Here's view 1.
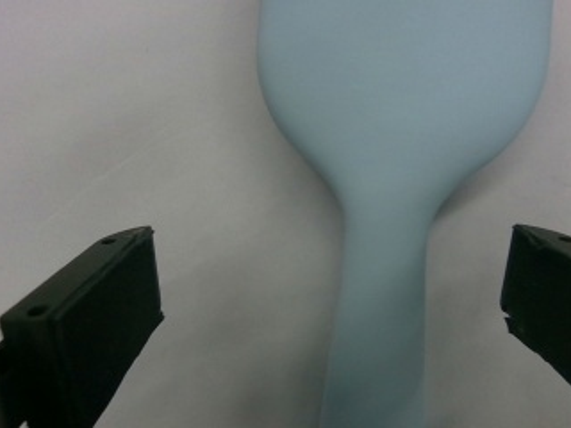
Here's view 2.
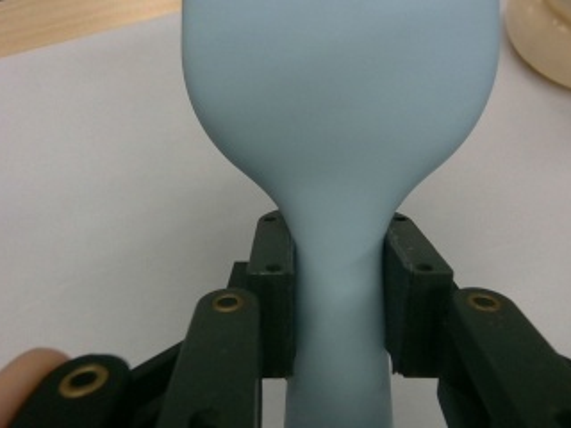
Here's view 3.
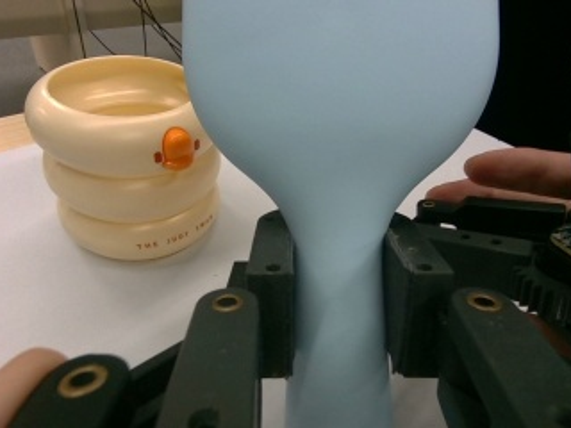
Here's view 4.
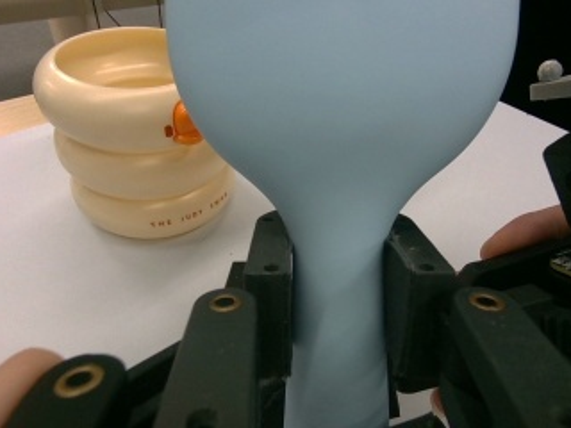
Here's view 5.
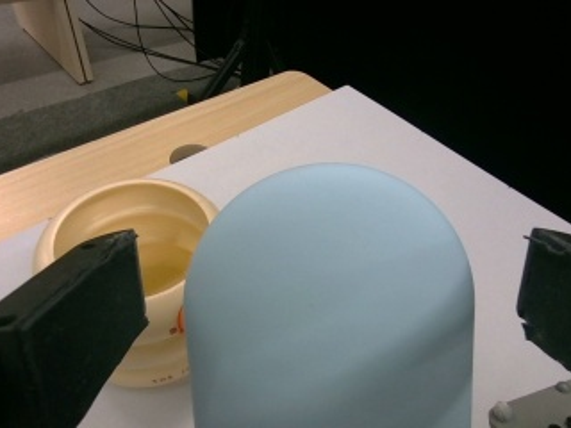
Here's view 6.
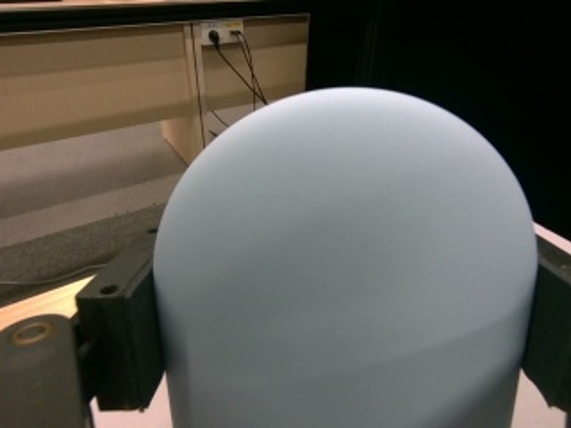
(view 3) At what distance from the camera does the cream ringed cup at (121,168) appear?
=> 19.7cm.
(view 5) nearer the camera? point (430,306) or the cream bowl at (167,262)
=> Point (430,306).
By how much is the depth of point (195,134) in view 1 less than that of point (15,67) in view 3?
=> 181.0cm.
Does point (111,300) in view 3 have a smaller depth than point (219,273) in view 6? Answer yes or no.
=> No.
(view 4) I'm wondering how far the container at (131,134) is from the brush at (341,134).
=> 14.1cm.
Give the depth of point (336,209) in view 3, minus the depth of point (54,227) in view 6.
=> -148.0cm.
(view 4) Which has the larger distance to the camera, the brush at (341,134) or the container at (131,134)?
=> The container.
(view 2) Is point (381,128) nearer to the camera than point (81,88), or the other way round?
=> Point (381,128).
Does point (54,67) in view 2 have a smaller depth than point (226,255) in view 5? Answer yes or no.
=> No.
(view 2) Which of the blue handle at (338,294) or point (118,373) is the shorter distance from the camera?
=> Point (118,373).
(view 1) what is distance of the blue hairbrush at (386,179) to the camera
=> 8.4cm.
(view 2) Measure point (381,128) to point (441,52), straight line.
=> 1.7cm.
